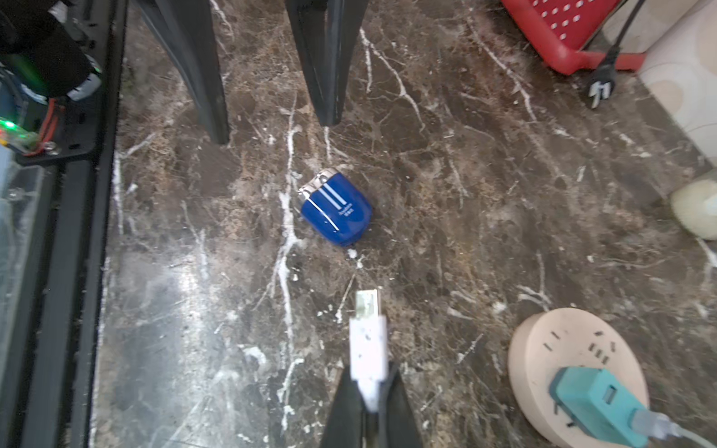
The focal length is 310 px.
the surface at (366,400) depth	80 millimeters.
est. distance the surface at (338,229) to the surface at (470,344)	153 millimeters.
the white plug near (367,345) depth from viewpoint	82 millimeters.
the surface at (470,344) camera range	277 millimeters.
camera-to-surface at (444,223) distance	322 millimeters.
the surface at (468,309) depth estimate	288 millimeters.
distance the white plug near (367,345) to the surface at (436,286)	226 millimeters.
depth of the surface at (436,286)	295 millimeters.
